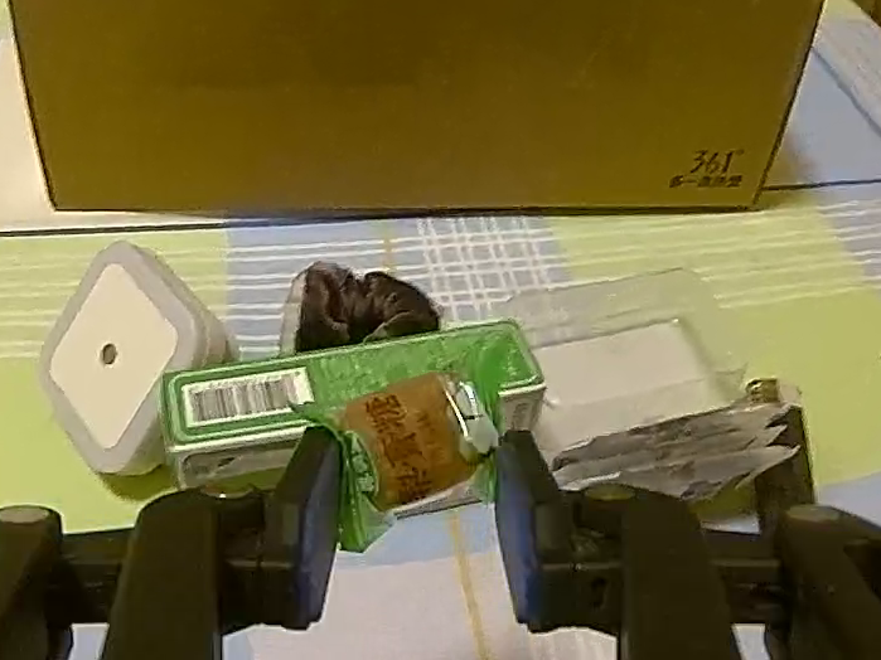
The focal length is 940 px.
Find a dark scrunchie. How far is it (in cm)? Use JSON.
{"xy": [361, 302], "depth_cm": 33.9}
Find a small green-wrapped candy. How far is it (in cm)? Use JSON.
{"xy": [417, 432], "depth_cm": 14.3}
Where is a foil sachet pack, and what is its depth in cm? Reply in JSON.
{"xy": [682, 451], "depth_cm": 28.1}
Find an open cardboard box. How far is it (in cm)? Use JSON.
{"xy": [411, 29], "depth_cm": 35.8}
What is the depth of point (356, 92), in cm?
37.6
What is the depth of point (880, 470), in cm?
32.7
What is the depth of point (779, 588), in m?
0.089
